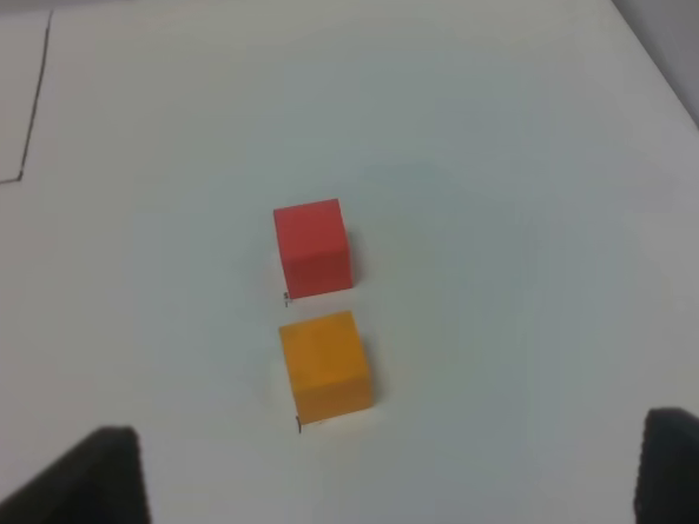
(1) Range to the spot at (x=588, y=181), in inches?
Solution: I'd estimate 20.0 inches.
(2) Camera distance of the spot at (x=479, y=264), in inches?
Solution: 18.3 inches from the camera.
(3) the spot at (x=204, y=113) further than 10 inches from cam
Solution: yes
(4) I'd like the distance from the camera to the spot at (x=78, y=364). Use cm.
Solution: It's 43.0 centimeters away.
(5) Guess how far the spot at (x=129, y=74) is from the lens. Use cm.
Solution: Estimated at 61.5 centimeters.
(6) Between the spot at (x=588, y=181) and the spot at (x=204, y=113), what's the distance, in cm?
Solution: approx 29.9 centimeters
